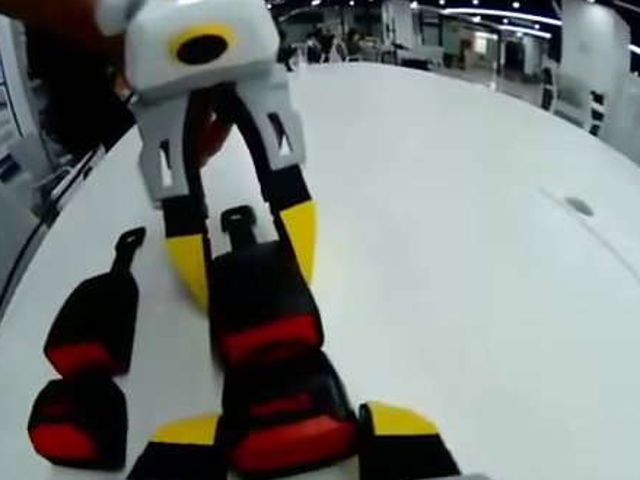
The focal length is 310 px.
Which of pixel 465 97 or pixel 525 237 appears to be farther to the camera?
pixel 465 97

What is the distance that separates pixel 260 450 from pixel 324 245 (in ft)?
0.484

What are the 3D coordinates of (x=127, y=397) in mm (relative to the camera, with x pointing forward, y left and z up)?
(122, 99, -81)

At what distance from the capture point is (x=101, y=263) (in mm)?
216

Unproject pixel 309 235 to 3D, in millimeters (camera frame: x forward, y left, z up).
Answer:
(174, 6, 2)

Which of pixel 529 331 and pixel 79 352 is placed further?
pixel 529 331

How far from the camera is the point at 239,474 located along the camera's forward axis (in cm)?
9.6

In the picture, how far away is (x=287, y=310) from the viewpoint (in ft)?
0.427

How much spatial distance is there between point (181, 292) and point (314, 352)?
10.8 cm

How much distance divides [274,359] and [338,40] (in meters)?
6.011

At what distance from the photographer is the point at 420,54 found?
15.473 ft

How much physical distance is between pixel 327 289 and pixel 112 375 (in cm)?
13.5

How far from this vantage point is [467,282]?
0.180 meters

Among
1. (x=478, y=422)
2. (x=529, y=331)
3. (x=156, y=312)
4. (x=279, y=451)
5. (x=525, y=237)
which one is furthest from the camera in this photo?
(x=525, y=237)

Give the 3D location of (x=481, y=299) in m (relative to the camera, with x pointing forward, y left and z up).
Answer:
(0.168, -0.100, -0.033)

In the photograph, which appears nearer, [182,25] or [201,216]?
[182,25]

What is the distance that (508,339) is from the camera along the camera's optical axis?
5.64 inches

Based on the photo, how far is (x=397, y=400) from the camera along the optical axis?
0.123 m

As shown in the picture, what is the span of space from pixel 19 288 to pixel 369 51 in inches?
231.21

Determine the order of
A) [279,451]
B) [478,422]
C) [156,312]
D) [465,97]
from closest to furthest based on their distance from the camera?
[279,451]
[478,422]
[156,312]
[465,97]

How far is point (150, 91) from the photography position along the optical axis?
124 mm

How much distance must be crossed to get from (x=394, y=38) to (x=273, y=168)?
6175 mm

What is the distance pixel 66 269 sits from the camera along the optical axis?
8.47 inches
